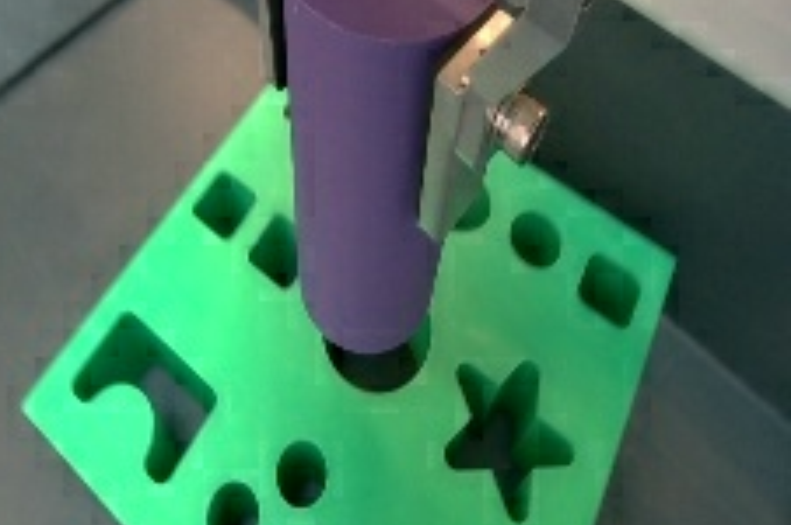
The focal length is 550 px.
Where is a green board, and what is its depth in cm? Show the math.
Position in the image: (505, 383)
Opposite edges: (83, 327), (603, 493)
Apparent size = sqrt((603 - 83)^2 + (493 - 327)^2) = 546 px
Real size: about 24.2 cm
Distance from the camera = focal length * real size / apparent size = 550 * 24.2 / 546 = 24.4 cm
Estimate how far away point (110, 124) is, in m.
0.383
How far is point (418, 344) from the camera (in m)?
0.285
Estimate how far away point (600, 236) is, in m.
0.279
